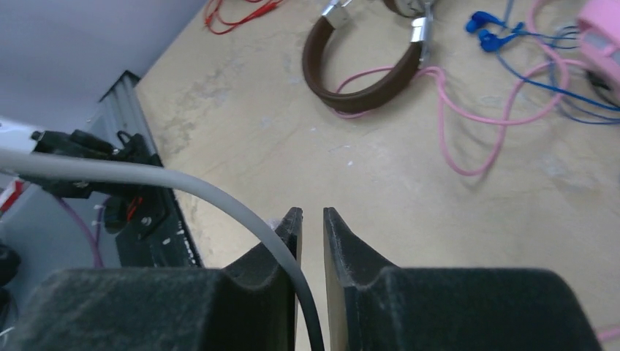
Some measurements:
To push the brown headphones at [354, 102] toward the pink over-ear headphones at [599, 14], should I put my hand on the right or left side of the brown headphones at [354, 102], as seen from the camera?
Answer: Left
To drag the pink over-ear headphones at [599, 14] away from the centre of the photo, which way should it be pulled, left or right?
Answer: Right
